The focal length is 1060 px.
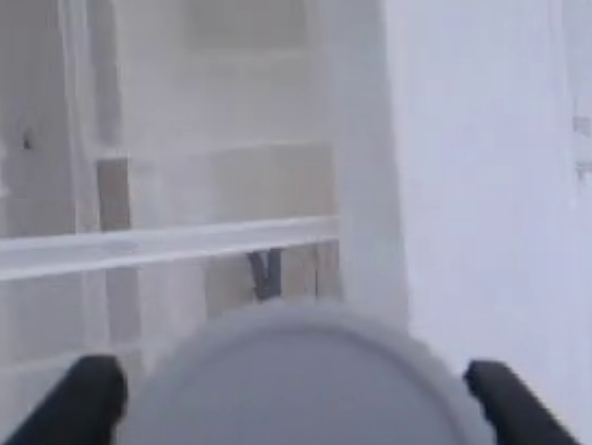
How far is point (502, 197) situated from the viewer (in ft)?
1.177

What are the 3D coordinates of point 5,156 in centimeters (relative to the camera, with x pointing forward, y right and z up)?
(31.6, -8.6, 2.0)

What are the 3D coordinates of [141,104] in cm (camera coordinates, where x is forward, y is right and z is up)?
(29.4, -4.3, 3.3)

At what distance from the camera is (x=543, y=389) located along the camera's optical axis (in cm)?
39.1

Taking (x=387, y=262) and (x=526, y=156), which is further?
(x=526, y=156)

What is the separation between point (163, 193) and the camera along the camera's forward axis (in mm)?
293

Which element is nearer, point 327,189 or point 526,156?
point 327,189

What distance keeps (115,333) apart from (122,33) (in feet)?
0.280

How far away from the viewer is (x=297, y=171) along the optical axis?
27.3cm

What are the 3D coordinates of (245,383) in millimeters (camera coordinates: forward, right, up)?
(95, -4, -14)

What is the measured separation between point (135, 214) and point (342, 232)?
0.215 ft

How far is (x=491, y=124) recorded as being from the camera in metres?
0.355

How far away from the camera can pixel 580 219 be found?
0.482 m

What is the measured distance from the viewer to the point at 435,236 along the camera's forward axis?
283 mm

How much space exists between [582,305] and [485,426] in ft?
1.296

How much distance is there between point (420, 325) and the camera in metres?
0.264

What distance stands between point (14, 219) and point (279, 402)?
0.237 m

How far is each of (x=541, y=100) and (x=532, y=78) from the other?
15 millimetres

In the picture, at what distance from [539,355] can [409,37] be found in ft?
0.511

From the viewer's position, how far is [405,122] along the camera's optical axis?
0.881ft
